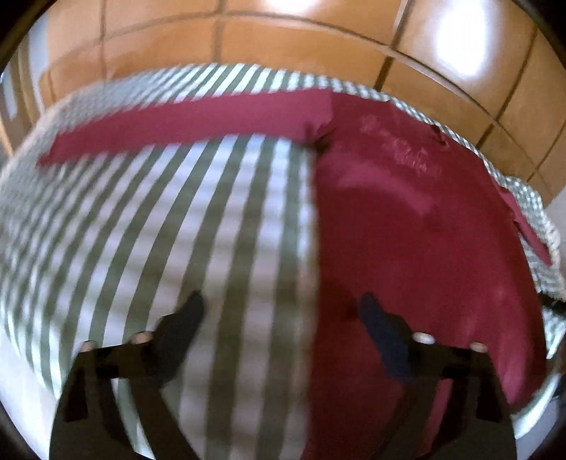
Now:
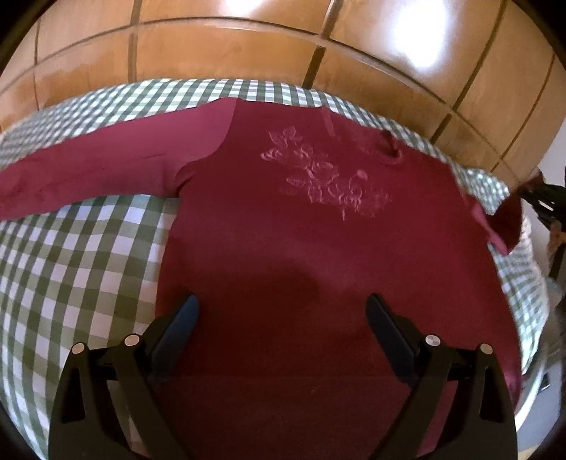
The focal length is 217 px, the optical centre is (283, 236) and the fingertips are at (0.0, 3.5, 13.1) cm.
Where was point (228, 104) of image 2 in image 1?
[325, 93]
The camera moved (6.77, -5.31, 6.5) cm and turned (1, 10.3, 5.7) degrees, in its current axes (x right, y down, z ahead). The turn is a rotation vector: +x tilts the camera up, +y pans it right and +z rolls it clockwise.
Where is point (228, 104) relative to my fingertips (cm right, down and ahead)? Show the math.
Match in image 1: (325, 93)
Lens distortion: too large to triangulate
Depth ~ 23.9 cm
Right of the camera ~ -7.2 cm
Down from the camera ~ -17.1 cm
From the fingertips = (right, down, depth) - fingertips = (-7.2, -17.1, 23.9) - (0.0, 3.5, 13.1) = (-7.2, -20.6, 10.8) cm
If I closed now, would that point be between the fingertips? no
